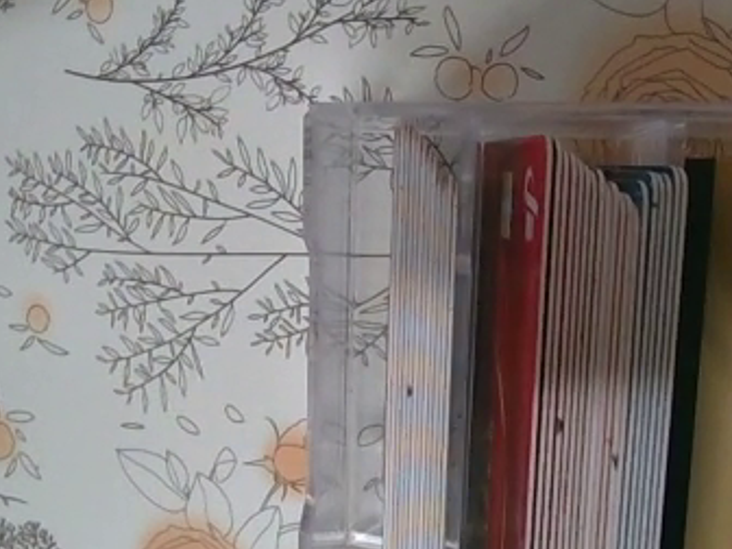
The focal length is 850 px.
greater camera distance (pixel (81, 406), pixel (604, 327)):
pixel (81, 406)
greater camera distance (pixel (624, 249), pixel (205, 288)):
pixel (205, 288)
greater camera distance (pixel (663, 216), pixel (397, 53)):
pixel (397, 53)
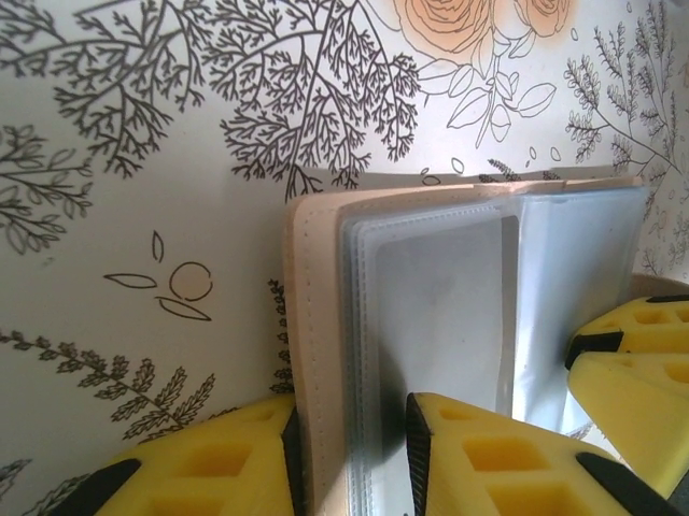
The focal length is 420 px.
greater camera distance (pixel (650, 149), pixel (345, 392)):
pixel (650, 149)
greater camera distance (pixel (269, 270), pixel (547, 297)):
pixel (547, 297)
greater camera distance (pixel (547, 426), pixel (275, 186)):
pixel (547, 426)
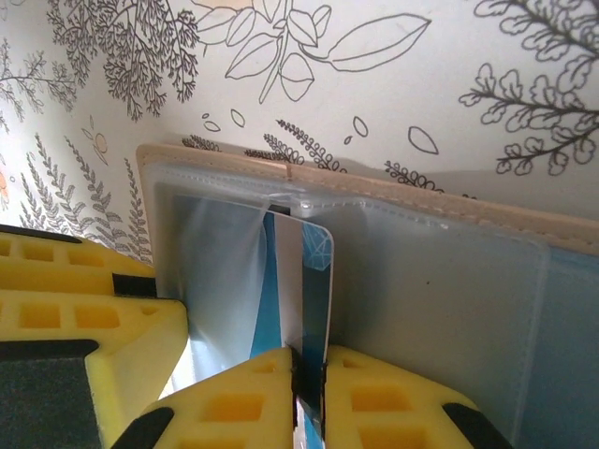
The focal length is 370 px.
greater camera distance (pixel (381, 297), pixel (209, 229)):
pixel (209, 229)
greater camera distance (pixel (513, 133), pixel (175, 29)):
pixel (175, 29)
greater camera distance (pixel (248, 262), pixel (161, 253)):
pixel (161, 253)
